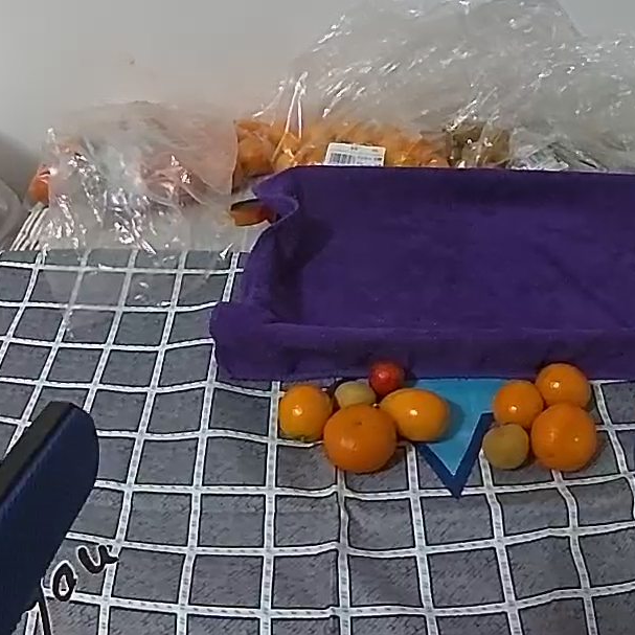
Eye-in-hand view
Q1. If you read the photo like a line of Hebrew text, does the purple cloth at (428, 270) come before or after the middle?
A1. before

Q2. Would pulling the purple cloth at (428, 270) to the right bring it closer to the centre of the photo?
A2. no

